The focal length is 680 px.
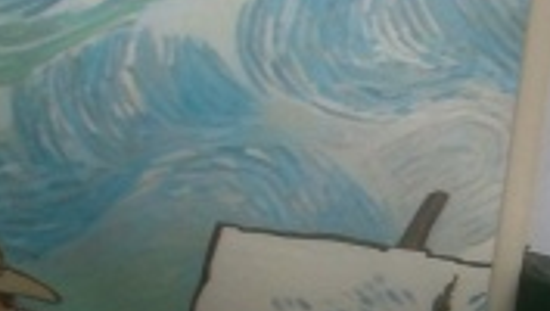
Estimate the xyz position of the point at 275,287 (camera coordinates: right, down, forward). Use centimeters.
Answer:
(0.0, 1.4, 7.3)

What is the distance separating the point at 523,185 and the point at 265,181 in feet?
0.101

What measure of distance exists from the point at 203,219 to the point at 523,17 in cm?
4.0

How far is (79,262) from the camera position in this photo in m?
0.069

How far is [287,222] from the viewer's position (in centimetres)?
7.4

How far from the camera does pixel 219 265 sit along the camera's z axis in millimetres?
72

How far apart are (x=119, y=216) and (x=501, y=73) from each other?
1.72 inches

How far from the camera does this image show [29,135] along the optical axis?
6.7 centimetres

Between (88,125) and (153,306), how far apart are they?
0.067ft

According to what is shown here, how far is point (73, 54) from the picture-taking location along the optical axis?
2.68 inches

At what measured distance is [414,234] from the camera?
0.255 ft

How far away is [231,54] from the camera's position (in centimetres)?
7.1

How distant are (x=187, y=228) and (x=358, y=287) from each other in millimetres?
20

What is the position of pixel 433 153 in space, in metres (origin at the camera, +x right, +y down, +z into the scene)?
(0.016, 0.000, 0.078)

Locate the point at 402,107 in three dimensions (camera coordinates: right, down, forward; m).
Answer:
(0.013, -0.005, 0.076)

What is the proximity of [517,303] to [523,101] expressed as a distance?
2.4cm

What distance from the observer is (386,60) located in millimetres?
76

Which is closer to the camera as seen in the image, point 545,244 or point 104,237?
point 104,237

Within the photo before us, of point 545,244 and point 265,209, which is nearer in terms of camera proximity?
point 265,209

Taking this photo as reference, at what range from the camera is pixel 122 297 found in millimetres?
70
